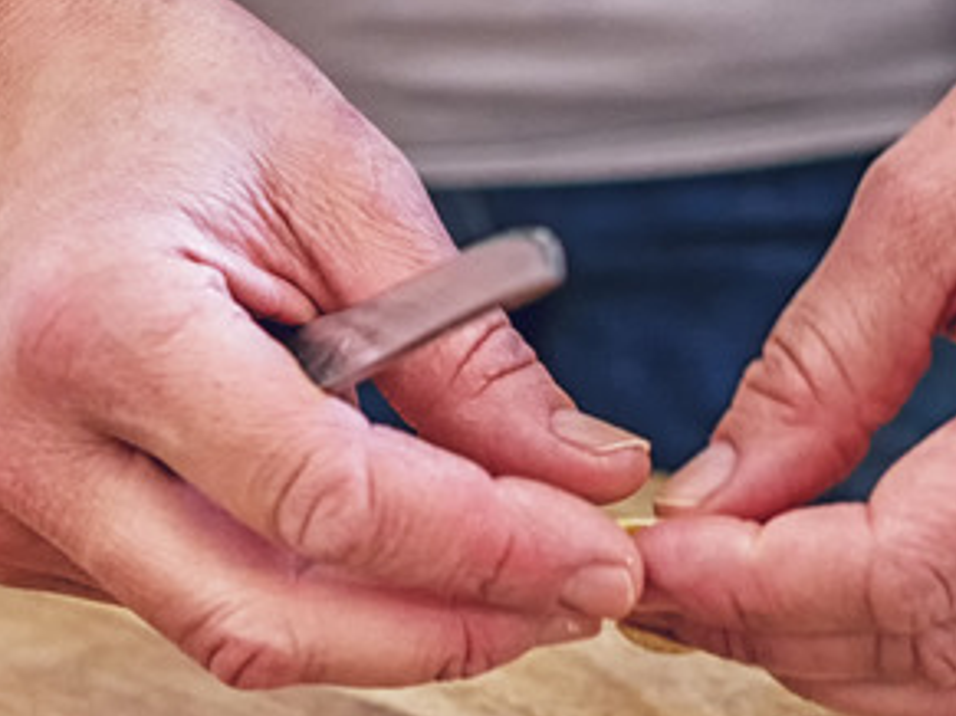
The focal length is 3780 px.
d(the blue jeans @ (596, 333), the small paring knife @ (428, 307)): 8.8 inches
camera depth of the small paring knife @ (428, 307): 21.0 inches
